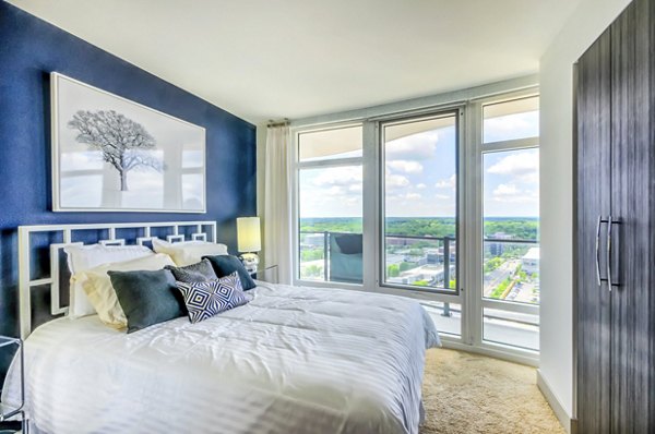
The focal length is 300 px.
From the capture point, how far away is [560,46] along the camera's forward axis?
208 centimetres

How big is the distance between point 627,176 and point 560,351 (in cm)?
145

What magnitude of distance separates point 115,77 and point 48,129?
27.0 inches

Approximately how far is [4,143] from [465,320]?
3.96 meters

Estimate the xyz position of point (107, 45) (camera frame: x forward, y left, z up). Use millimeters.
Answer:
(2264, 1656, 1294)

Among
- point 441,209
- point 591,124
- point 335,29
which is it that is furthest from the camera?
point 441,209

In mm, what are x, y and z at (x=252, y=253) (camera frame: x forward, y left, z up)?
(3922, 975, -477)

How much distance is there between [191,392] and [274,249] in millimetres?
2783

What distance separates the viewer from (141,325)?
5.76 ft

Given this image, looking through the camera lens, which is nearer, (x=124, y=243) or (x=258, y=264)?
(x=124, y=243)

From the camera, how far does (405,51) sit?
2381 millimetres

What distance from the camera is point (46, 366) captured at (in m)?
1.58

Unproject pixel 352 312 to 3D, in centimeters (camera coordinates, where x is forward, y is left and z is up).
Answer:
(201, -16, -64)

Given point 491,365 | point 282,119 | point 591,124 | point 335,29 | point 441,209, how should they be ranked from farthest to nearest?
point 282,119 → point 441,209 → point 491,365 → point 335,29 → point 591,124

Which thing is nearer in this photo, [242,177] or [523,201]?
[523,201]

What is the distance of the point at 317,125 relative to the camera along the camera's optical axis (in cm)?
392

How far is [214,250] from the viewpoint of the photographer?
2936mm

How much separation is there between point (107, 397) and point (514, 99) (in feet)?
12.5

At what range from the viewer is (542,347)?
2438 millimetres

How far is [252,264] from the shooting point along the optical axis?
361 cm

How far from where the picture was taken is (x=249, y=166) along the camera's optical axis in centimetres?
416

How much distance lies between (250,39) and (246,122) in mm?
1943
